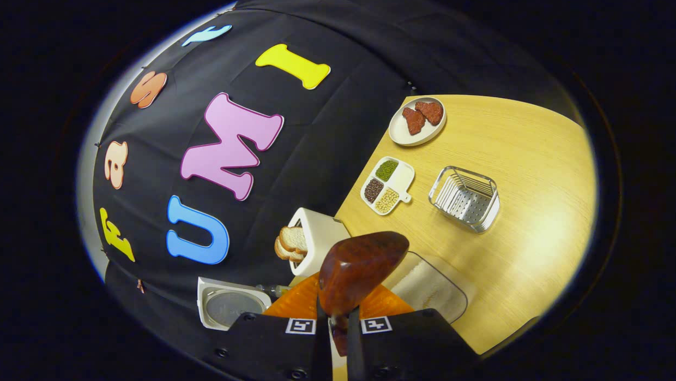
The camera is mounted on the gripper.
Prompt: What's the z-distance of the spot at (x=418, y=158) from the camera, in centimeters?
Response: 42.5cm.

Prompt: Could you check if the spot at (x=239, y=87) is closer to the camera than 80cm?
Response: Yes.

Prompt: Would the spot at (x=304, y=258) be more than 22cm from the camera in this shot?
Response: Yes.

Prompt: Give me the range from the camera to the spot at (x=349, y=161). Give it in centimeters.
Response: 68.5cm.

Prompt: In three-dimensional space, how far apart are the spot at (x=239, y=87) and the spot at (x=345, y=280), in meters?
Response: 0.688m.

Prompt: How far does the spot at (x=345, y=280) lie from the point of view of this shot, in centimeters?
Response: 6.4cm.

